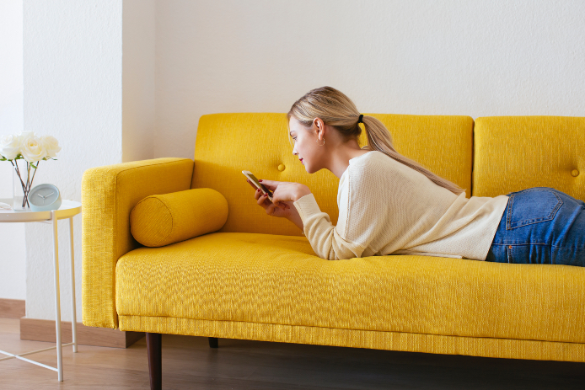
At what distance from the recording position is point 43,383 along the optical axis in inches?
57.9

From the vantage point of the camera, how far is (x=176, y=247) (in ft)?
4.52

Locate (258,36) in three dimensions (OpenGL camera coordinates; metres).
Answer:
(-0.15, 0.69, -2.11)

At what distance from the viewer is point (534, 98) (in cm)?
192

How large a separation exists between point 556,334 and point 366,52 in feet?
4.39

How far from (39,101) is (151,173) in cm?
68

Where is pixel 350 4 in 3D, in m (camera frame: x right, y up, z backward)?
(0.24, 0.80, -2.04)

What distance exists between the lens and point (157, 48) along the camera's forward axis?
2.17 metres

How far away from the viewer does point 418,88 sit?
2.00 metres

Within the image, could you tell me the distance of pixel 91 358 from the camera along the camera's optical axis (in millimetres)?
1681

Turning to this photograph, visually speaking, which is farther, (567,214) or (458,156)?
(458,156)

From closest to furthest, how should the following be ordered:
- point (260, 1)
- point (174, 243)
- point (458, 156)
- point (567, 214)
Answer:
point (567, 214)
point (174, 243)
point (458, 156)
point (260, 1)

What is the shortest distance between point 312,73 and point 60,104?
1006 mm

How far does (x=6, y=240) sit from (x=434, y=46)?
2.00 m

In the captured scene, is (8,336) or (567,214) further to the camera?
(8,336)

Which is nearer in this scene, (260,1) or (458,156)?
(458,156)

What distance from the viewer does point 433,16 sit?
198cm

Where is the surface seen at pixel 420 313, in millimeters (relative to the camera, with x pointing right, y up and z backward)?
(299, -278, -1141)

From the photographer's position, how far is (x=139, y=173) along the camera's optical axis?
4.73 feet

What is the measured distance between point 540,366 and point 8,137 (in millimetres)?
1864

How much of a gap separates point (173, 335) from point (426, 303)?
3.75ft

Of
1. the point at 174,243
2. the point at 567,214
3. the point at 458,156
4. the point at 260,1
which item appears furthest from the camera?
the point at 260,1

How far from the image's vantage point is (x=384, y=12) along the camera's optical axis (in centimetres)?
201
